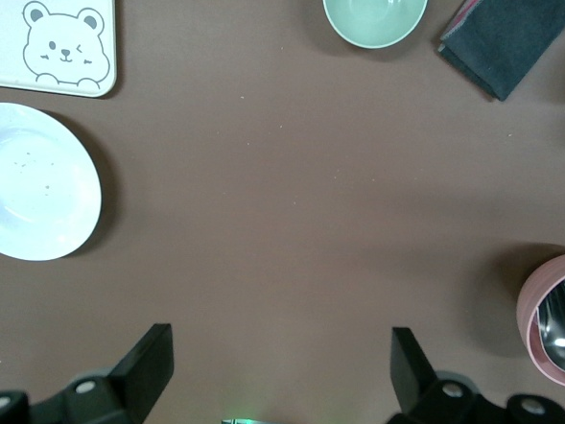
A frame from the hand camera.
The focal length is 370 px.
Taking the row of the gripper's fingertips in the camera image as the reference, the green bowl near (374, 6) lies above it.
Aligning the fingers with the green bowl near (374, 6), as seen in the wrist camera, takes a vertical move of 266 millimetres up.
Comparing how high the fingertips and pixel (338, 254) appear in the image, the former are lower.
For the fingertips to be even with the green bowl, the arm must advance 330 millimetres.
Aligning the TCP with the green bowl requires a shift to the right.
